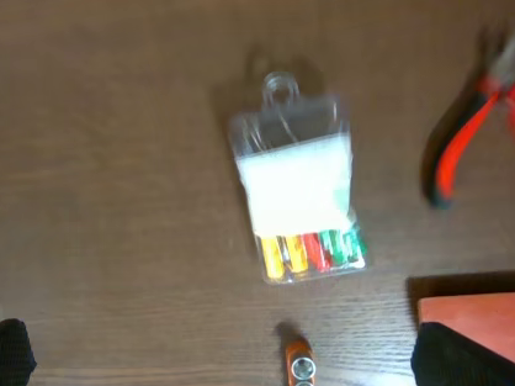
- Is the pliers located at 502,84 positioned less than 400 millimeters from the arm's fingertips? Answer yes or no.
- yes
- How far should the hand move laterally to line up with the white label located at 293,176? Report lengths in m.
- About 0.043 meters to the right.
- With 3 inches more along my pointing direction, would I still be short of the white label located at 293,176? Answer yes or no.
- yes
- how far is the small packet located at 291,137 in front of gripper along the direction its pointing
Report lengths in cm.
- Roughly 15.4 centimeters ahead of the tips.
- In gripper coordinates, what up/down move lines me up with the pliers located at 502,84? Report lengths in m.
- Go 0.032 meters up.
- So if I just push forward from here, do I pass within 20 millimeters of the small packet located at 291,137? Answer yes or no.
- no
